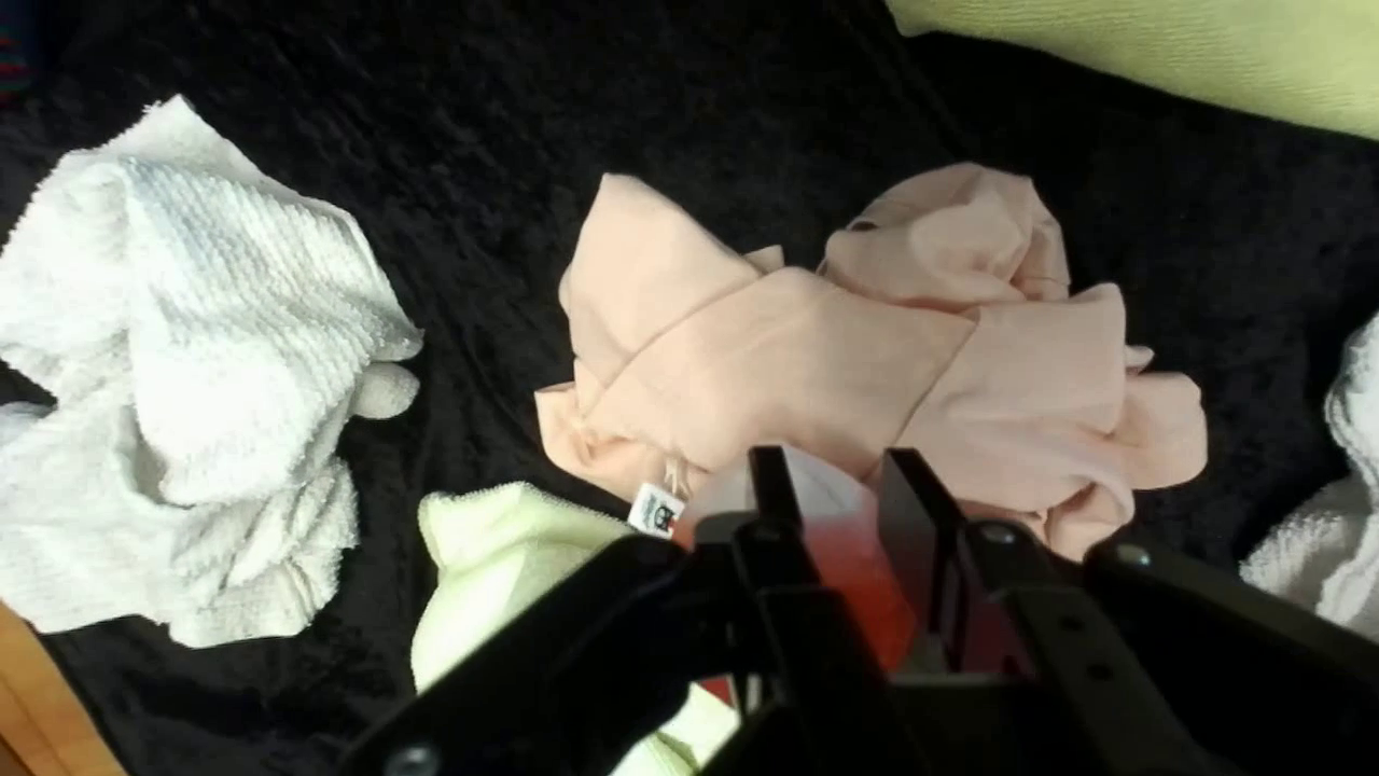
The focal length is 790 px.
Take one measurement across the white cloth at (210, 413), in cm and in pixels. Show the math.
Actual span: about 23.3 cm
Endpoints: (210, 127), (210, 645)
Span in pixels = 645 - 127 = 518 px
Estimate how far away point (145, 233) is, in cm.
28.9
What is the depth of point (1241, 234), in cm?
27.7
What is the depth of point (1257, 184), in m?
0.272
